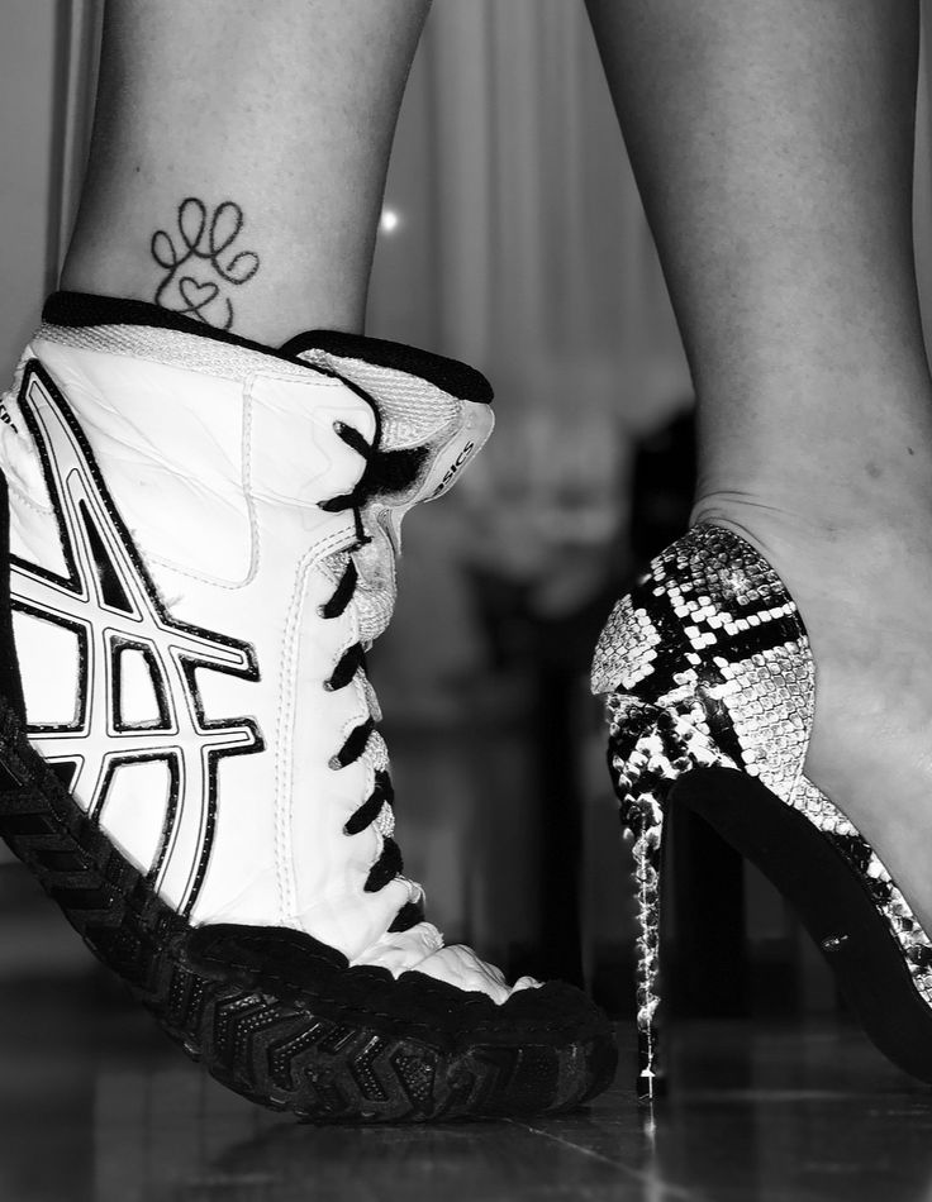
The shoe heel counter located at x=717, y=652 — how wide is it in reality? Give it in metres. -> 0.053
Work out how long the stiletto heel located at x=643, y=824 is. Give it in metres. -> 0.117
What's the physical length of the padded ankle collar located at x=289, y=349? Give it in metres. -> 0.124
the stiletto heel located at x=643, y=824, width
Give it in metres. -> 0.011
